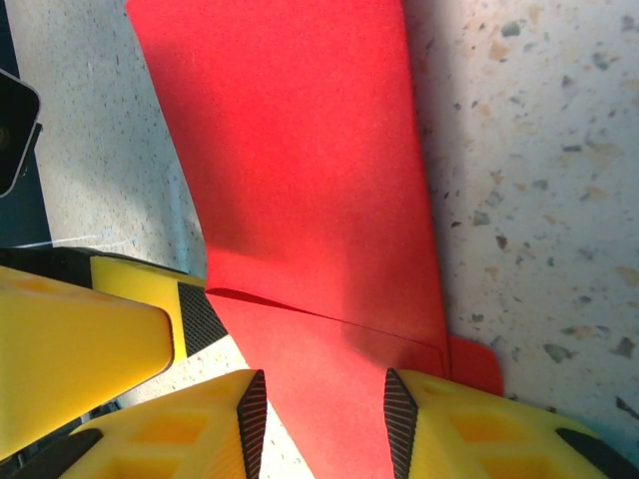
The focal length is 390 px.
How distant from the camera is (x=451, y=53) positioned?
71 millimetres

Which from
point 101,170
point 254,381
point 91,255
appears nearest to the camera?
point 254,381

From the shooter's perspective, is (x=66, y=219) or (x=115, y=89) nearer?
(x=115, y=89)

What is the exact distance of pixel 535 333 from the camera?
6.9cm

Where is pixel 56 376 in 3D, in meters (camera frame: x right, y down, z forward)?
(-0.055, 0.028, 0.080)

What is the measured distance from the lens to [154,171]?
0.20 meters

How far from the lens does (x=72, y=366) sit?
0.271 ft

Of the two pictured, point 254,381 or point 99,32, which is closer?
point 254,381

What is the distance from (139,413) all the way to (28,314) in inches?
1.30

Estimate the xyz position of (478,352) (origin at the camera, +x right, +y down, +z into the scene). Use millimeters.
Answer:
(32, 22, 78)

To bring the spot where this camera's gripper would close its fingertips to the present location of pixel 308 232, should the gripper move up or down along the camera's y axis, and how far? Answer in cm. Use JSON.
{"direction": "up", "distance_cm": 3.8}

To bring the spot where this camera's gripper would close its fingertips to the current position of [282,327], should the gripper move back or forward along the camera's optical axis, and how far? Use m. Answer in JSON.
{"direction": "forward", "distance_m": 0.028}

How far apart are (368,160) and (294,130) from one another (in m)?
0.02

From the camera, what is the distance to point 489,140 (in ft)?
0.23

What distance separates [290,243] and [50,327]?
59 mm

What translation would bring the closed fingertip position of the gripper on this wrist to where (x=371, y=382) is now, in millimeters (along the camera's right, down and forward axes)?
(12, 1, 6)

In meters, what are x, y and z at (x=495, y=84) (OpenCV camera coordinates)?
(0.030, -0.027, 0.066)

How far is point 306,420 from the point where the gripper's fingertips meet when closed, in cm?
3.7

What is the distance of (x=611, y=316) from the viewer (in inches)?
2.37

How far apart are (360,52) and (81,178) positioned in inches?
12.64

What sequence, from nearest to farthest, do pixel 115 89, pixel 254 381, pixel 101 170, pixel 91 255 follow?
pixel 254 381, pixel 91 255, pixel 115 89, pixel 101 170

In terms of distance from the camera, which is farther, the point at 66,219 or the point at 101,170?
the point at 66,219

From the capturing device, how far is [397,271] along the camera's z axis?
86mm

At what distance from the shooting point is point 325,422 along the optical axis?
0.381 feet

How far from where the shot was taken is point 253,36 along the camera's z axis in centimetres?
10.2

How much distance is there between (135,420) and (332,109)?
0.240 feet

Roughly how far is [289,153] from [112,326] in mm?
60
